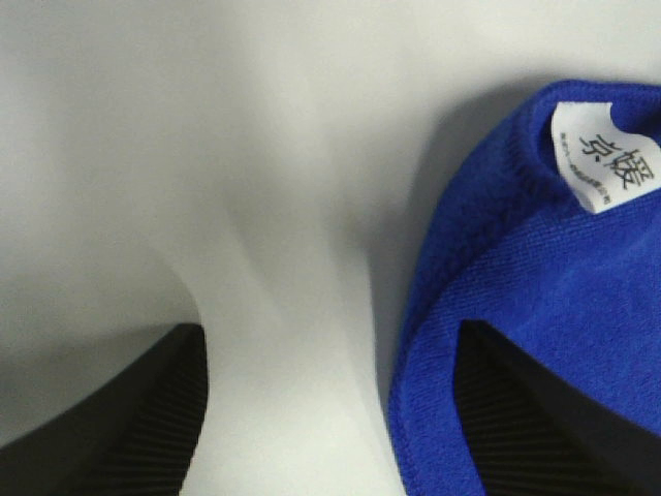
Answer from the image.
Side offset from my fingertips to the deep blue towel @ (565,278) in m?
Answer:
0.068 m to the right
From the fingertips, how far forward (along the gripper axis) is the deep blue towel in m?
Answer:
0.029 m
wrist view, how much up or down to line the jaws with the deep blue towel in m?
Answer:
0.006 m up
